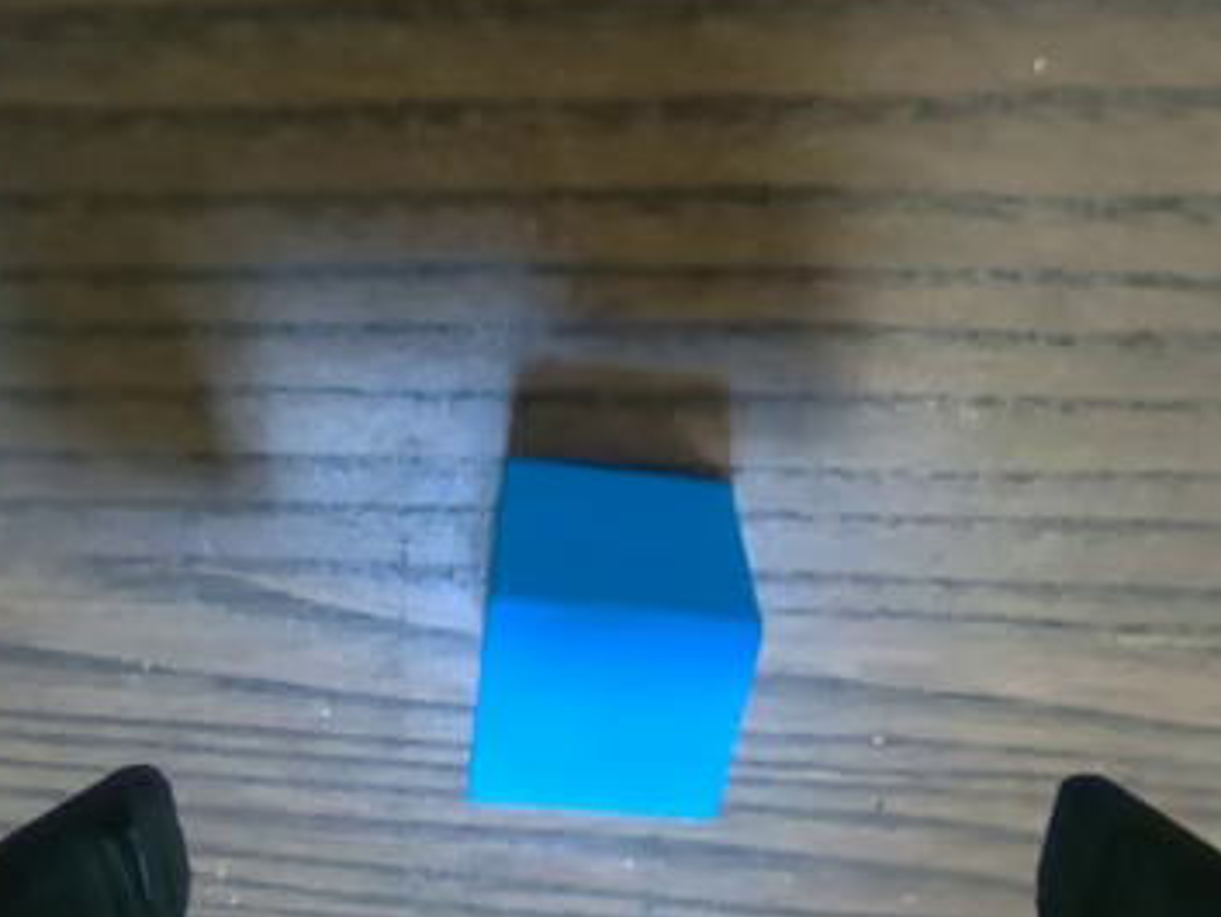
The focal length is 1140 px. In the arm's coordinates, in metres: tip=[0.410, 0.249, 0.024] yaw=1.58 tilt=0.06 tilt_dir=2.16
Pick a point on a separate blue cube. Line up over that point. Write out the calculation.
Separate blue cube: pixel (624, 638)
Spot straight below the gripper: (613, 741)
Error right in the image ≈ 0.001 m
Error up in the image ≈ 0.012 m
Image right, in the arm's axes = (cos(yaw), sin(yaw)) = (cos(1.58), sin(1.58)) = (-0.009, 1.000)
Image up, in the arm's axes = (-sin(yaw), cos(yaw)) = (-1.000, -0.009)
Move = error right × image right + error up × image up = 0.001 × (-0.009, 1.000) + 0.012 × (-1.000, -0.009) = (-0.012, 0.001) m
Goal = tip + move = (0.410, 0.249) + (-0.012, 0.001) = (0.398, 0.250) m
Distance to move = √((-0.012)² + 0.001²) = 0.012 m
Already lined up (within 0.02 m)? 0.012 < 0.02, so yes
